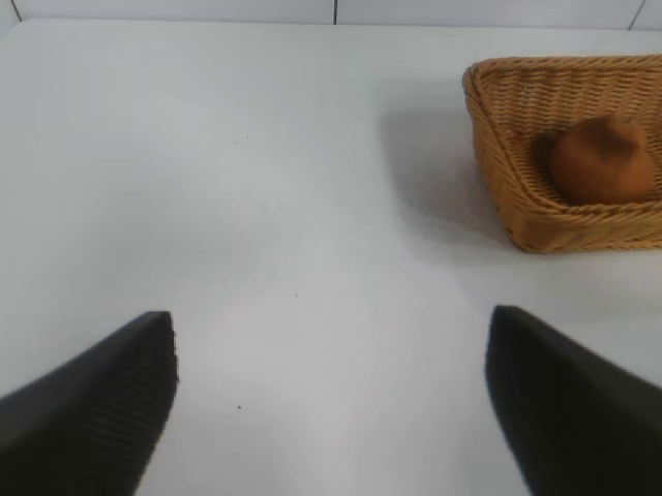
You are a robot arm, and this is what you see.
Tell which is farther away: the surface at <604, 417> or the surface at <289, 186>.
the surface at <289, 186>
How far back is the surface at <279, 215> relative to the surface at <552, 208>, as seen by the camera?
4.0 in
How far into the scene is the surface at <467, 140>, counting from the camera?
21.5 in
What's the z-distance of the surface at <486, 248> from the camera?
17.9 in
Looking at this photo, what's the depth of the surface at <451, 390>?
14.6 in
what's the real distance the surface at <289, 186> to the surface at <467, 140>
7.6 in
